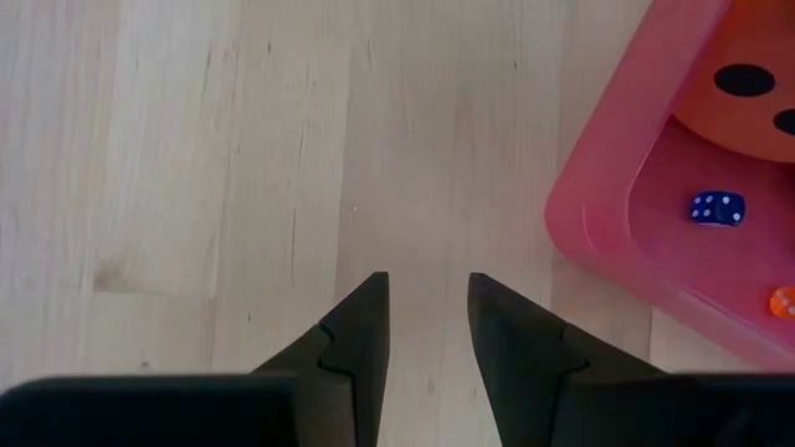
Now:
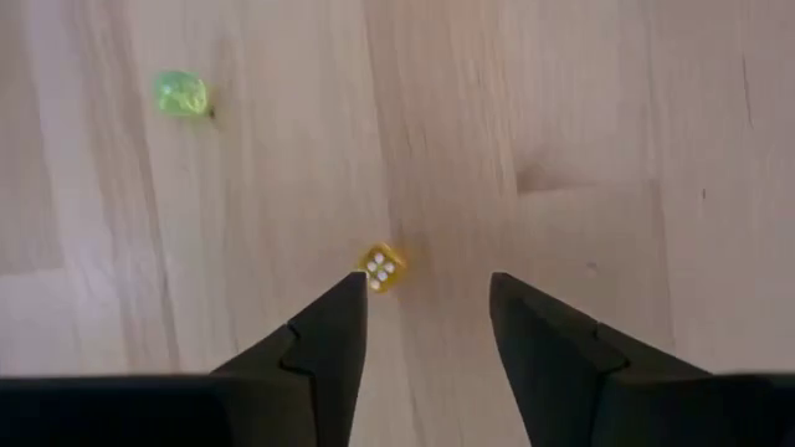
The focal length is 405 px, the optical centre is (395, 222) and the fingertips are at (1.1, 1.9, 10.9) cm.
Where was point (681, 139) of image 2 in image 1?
[239, 270]
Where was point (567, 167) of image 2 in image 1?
[141, 274]
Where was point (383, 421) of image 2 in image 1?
out of view
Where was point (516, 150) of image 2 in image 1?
[99, 255]
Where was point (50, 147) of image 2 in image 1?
out of view
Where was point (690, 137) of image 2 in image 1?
[246, 269]
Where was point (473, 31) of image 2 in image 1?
[83, 144]
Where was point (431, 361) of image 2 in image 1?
out of view
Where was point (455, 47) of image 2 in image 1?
[63, 154]
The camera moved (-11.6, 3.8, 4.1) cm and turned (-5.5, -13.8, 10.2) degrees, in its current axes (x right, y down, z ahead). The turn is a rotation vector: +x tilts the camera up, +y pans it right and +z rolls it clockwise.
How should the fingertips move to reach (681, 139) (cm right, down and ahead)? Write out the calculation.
Same point in image 1: (239, 270)
Lens distortion: small
Without the rotation = (239, 270) rotated by (5.5, 13.8, -10.2) degrees = (351, 246)
Shift in x = 351 − 681 = -330 px
Pixels from centre = 351 − 395 = -44 px
Depth = (focal length × move right − pixels from centre × move ahead) / shift = (405 × (-11.6) − (-44) × 4.1) / (-330) = (-4698 − (-180.4)) / (-330) = -4517.6 / (-330) = 13.7 cm
Right of the camera = (x − centre x) × depth / focal length = (681 − 395) × 13.7 / 405 = 9.7 cm
Down from the camera = (y − centre y) × depth / focal length = (139 − 222) × 13.7 / 405 = -2.8 cm
From the fingertips = (right, down, depth) − fingertips = (9.7, -2.8, 13.7) − (1.1, 1.9, 10.9) = (8.6, -4.7, 2.8) cm
Would the fingertips close on that exact spot? no
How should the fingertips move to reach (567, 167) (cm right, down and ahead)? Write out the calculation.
Same point in image 1: (141, 274)
Lens distortion: small
Without the rotation = (141, 274) rotated by (5.5, 13.8, -10.2) degrees = (271, 262)
Shift in x = 271 − 567 = -296 px
Pixels from centre = 271 − 395 = -124 px
Depth = (focal length × move right − pixels from centre × move ahead) / shift = (405 × (-11.6) − (-124) × 4.1) / (-296) = (-4698 − (-508.4)) / (-296) = -4189.6 / (-296) = 14.2 cm
Right of the camera = (x − centre x) × depth / focal length = (567 − 395) × 14.2 / 405 = 6.0 cm
Down from the camera = (y − centre y) × depth / focal length = (167 − 222) × 14.2 / 405 = -1.9 cm
From the fingertips = (right, down, depth) − fingertips = (6.0, -1.9, 14.2) − (1.1, 1.9, 10.9) = (4.9, -3.8, 3.3) cm
Would the fingertips close on that exact spot? no
